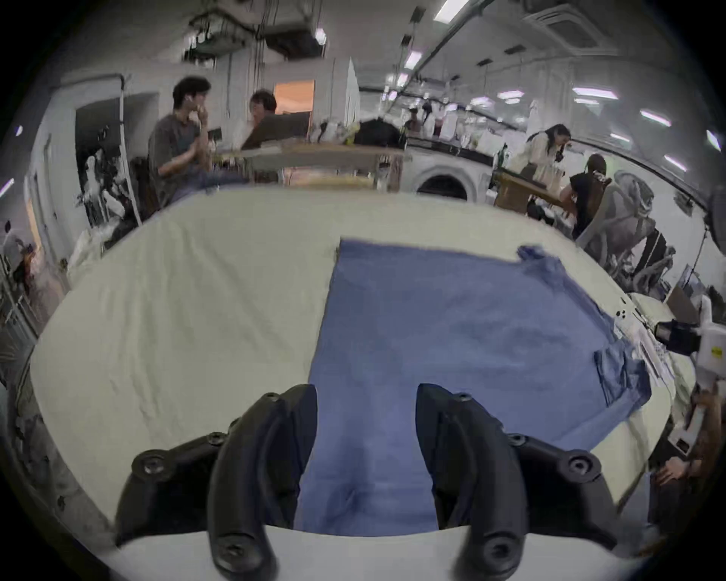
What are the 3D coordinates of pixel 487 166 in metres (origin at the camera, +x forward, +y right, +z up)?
(1.045, 0.764, 0.768)

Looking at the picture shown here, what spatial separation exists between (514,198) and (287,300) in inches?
97.03

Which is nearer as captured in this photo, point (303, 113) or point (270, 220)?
point (270, 220)

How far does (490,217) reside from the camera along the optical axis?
76.0 centimetres

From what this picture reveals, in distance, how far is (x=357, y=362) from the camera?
228 millimetres

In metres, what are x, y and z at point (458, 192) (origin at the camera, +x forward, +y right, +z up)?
(1.195, 0.605, 0.630)

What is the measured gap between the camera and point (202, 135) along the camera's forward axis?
86.5 cm

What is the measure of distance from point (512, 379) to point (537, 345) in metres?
0.096

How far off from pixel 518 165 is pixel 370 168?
1521 mm

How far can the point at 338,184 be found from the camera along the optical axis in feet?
4.708

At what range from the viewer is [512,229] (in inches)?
27.06

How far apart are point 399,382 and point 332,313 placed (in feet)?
0.402

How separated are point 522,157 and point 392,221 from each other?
1989 millimetres

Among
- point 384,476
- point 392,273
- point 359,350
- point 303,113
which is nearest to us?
point 384,476

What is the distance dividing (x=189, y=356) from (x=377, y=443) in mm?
236

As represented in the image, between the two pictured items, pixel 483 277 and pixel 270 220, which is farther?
pixel 270 220

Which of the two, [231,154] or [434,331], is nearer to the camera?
[434,331]

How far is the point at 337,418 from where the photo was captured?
179mm

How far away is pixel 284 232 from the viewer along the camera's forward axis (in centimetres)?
44.8

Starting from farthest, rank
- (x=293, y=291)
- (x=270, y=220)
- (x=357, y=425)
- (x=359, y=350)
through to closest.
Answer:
1. (x=270, y=220)
2. (x=293, y=291)
3. (x=359, y=350)
4. (x=357, y=425)

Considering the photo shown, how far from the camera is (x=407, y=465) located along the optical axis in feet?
0.484

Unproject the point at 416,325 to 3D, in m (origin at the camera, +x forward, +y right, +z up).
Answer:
(0.276, 0.070, -0.046)

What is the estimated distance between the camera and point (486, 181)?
1.105 meters
